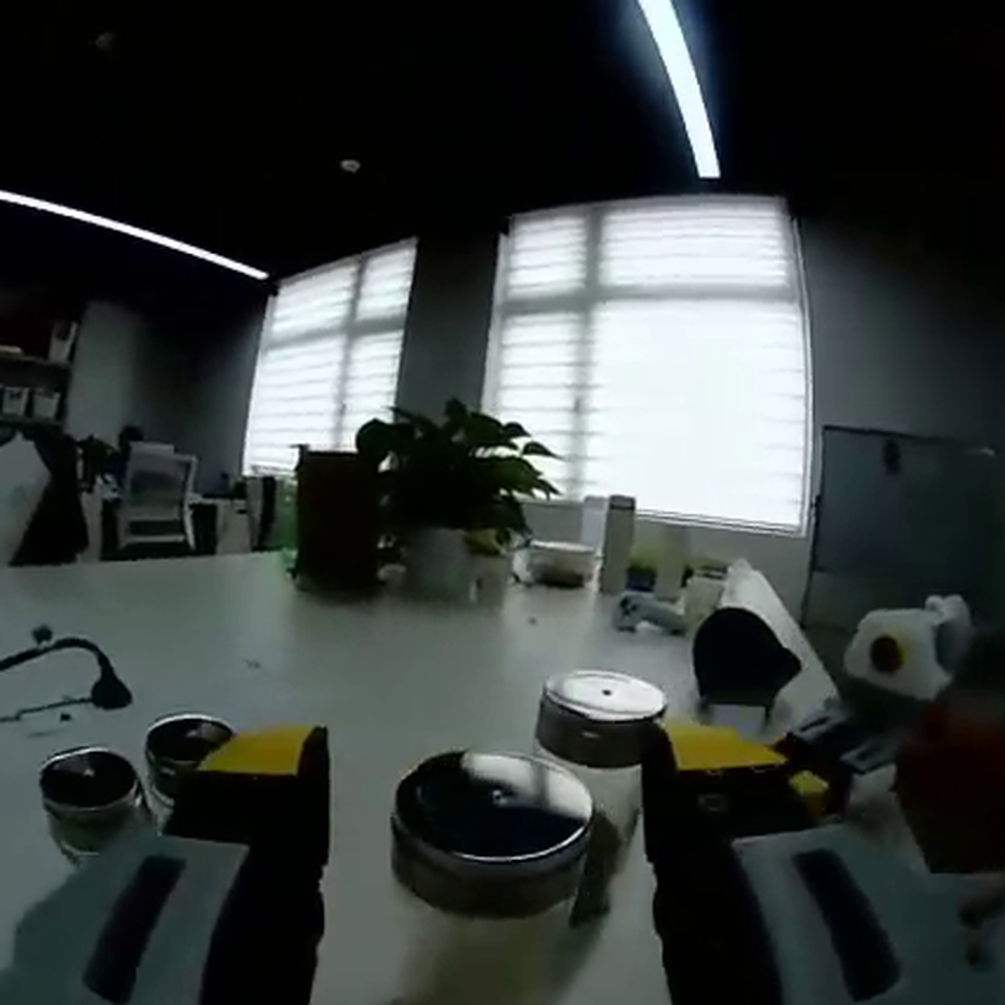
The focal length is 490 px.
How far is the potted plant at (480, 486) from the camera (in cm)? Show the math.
True size ≈ 30.3 cm
Edge pixels: (383, 519), (537, 468)
Size in the image = √((537 − 383)² + (519 − 468)²) = 162 px
Distance from the camera = focal length × true size ÷ size in the image = 490 × 30.3 ÷ 162 = 91.6 cm
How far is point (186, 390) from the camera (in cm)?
443.0
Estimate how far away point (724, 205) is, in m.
2.105
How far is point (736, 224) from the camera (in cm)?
208.5
